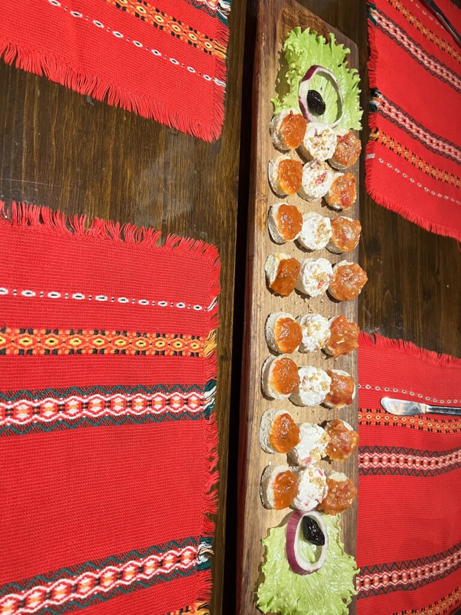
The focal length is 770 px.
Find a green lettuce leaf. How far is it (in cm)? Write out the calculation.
Location: (325, 58)
Endpoints: (288, 35), (359, 128)
Span in pixels = √((359 − 288)² + (128 − 35)²) = 117 px
Physical span ≈ 13.4 cm
Distance = focal length × physical span / span in pixels = 770 × 13.4 / 117 = 88.2 cm
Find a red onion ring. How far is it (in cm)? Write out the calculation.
Location: (293, 541)
Endpoints: (302, 510), (304, 573)
Span in pixels = √((304 − 302)² + (573 − 510)²) = 63 px
Physical span ≈ 6.4 cm
Distance = focal length × physical span / span in pixels = 770 × 6.4 / 63 = 78.2 cm
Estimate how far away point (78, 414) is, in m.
0.696
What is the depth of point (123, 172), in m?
0.750
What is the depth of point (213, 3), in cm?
81.6
